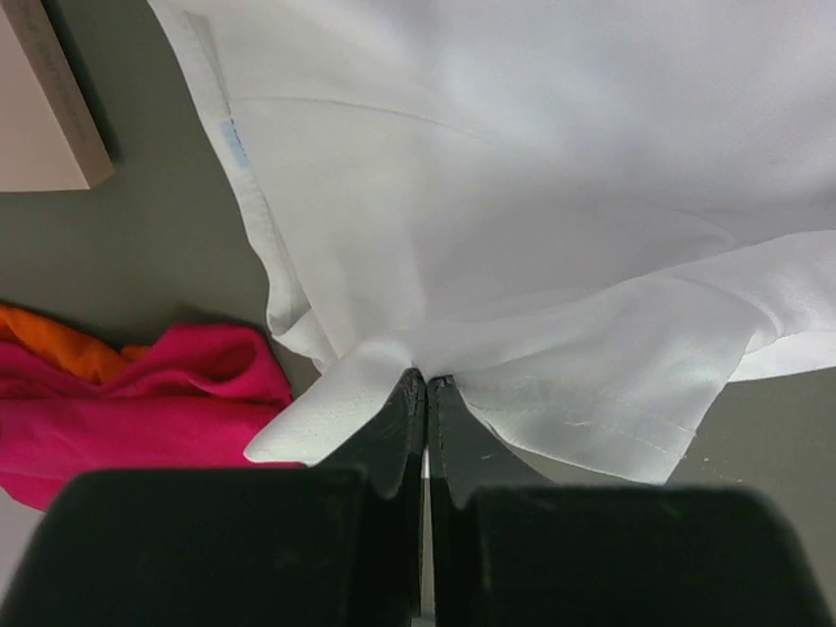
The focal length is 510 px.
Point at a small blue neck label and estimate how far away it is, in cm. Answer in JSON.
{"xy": [237, 143], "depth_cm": 20.8}
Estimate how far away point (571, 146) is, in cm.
17.3
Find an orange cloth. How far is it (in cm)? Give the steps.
Position in the image: (52, 342)
Edge pixels: (61, 368), (73, 328)
Apparent size = √((73 - 61)² + (368 - 328)²) = 42 px
True size ≈ 2.5 cm
Depth = focal length × true size / apparent size = 510 × 2.5 / 42 = 30.4 cm
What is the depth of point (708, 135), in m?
0.16
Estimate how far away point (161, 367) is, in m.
0.27
